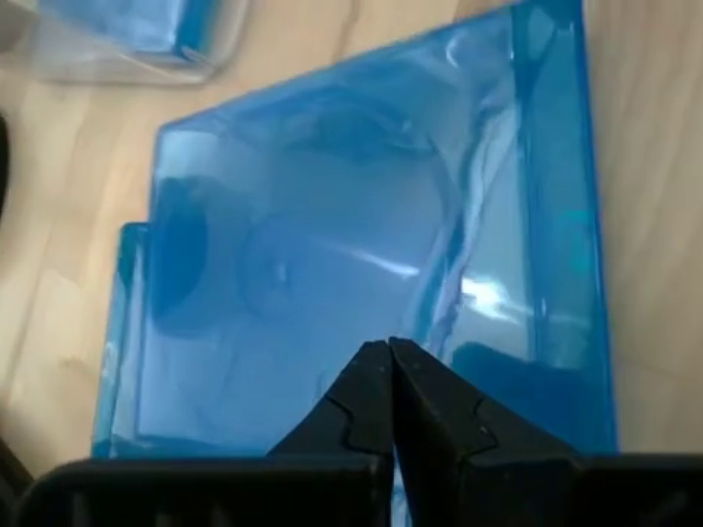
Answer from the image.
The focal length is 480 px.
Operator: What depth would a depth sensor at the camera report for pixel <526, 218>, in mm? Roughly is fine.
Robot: 139 mm
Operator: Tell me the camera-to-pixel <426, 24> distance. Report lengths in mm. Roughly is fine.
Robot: 179 mm
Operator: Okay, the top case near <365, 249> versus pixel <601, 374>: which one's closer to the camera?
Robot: pixel <601, 374>
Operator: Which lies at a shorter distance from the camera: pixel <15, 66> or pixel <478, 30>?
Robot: pixel <478, 30>
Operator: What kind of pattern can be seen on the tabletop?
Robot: The tabletop has a pale wood grain pattern.
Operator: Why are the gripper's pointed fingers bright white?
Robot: The gripper's pointed fingers are actually black, not white.
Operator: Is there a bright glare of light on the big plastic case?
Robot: Yes, there is.
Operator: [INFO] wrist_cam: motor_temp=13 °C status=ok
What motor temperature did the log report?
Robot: The log reported a motor temperature of 13 °C.
